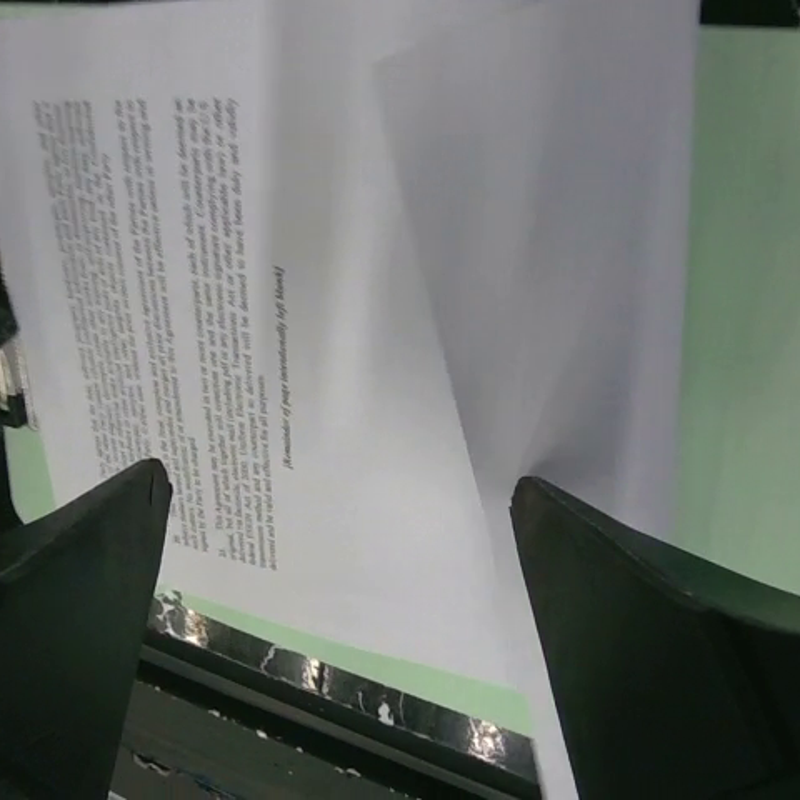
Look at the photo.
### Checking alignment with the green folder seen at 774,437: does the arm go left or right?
right

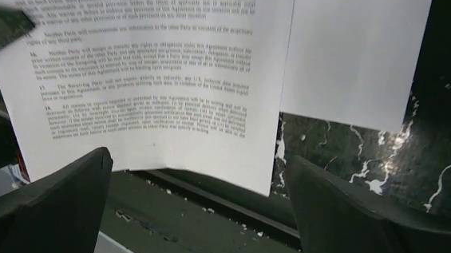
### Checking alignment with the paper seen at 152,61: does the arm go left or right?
left

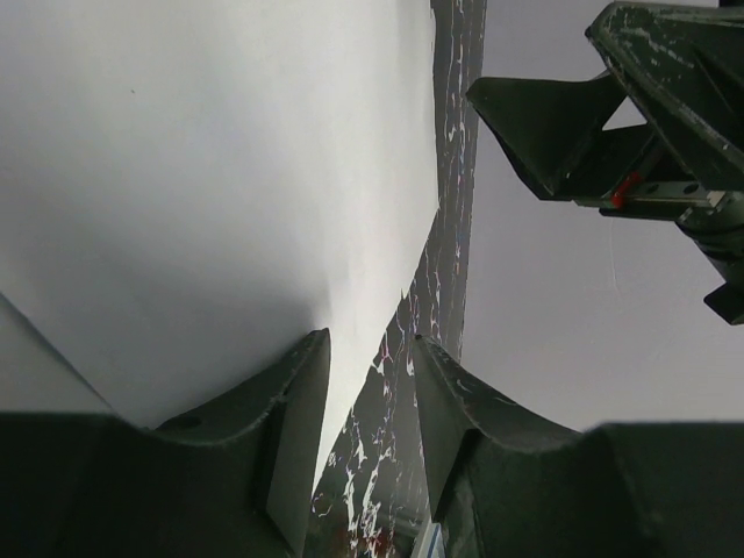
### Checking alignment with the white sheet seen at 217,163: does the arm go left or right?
left

